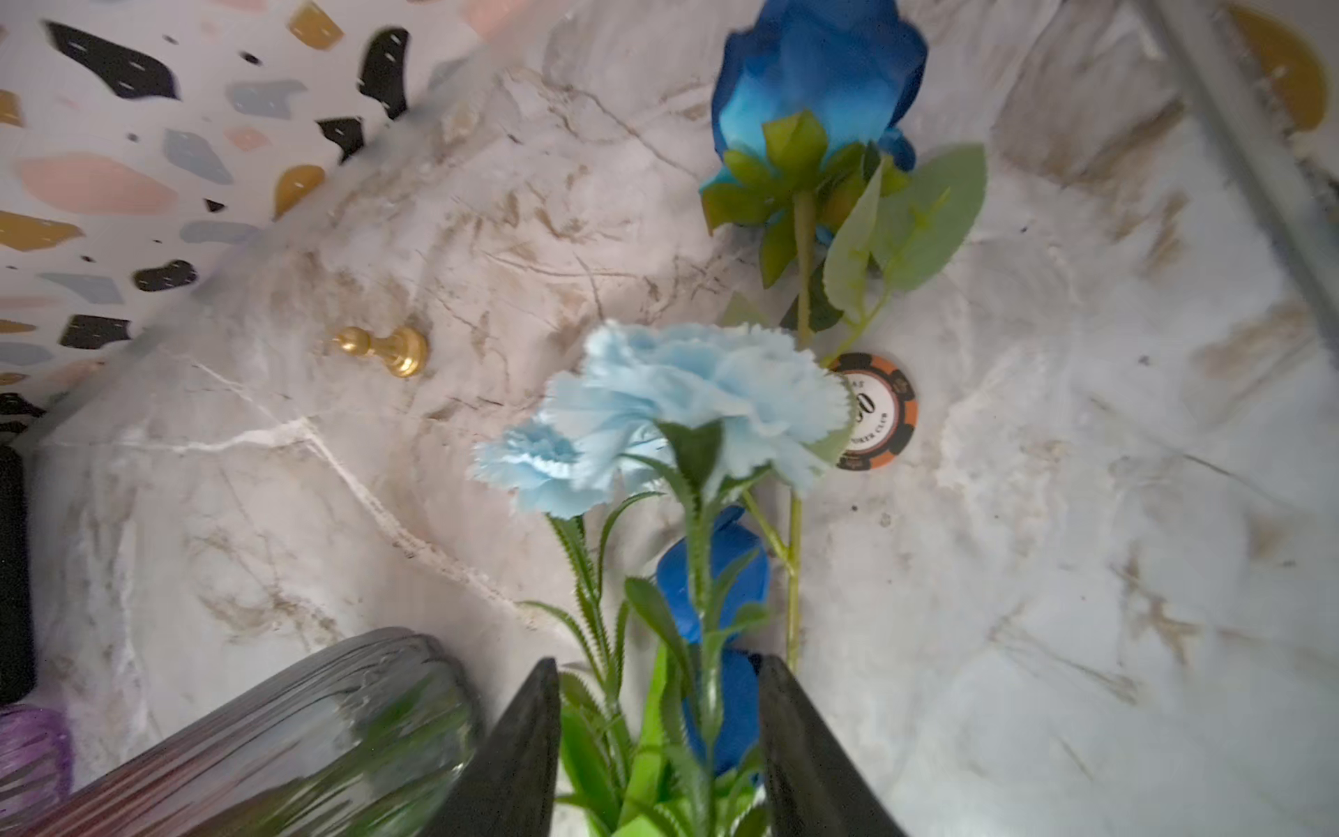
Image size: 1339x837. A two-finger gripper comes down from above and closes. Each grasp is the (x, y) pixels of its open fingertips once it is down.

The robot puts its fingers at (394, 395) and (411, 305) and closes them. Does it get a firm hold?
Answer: Yes

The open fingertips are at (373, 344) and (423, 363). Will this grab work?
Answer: Yes

